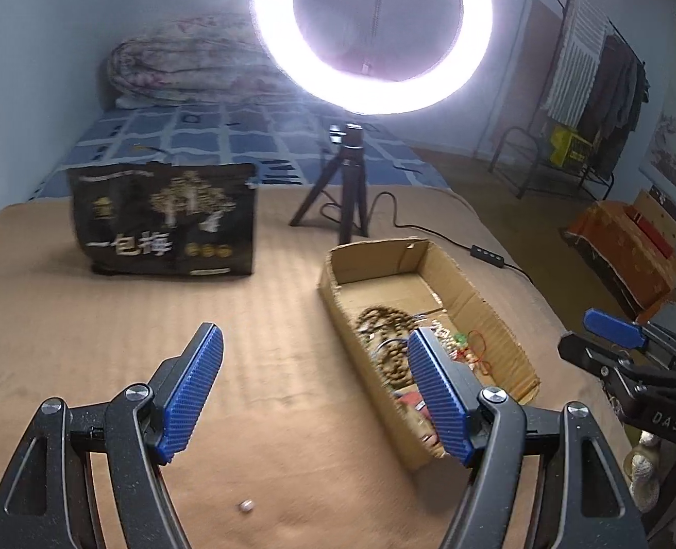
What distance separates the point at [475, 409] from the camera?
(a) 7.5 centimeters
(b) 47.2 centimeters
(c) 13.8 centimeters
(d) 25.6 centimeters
a
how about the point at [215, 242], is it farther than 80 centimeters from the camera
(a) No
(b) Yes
a
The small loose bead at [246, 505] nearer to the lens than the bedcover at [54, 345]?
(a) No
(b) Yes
b
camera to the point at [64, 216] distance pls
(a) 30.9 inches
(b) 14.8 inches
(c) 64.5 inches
b
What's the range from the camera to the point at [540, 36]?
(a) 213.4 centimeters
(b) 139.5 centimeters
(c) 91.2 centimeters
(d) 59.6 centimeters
b
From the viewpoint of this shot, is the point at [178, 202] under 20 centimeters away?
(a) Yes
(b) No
b
